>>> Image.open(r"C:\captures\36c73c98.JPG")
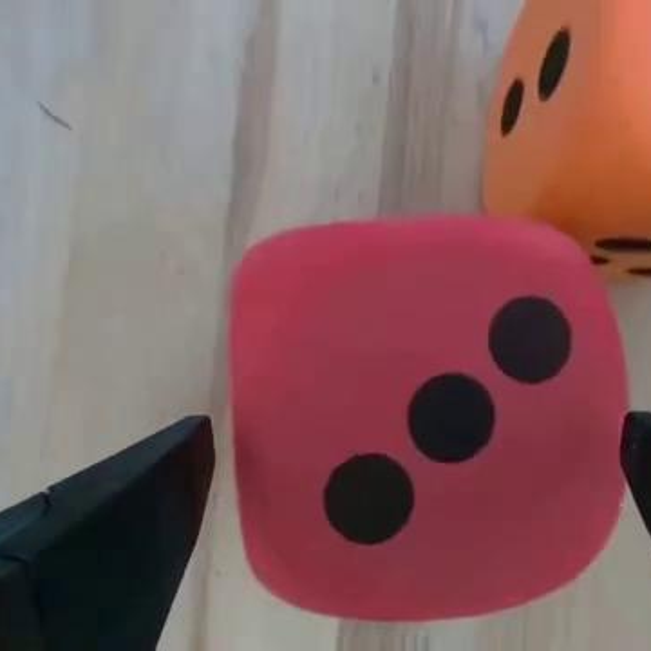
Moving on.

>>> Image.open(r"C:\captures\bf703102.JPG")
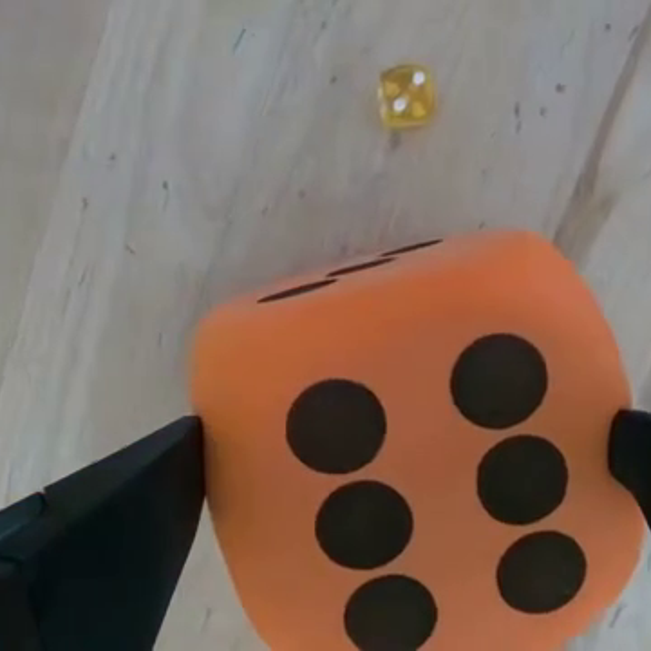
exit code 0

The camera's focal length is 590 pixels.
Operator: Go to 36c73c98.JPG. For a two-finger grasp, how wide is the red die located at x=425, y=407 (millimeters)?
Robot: 78 millimeters.
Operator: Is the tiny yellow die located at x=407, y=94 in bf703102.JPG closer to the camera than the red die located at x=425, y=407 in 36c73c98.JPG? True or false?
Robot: False.
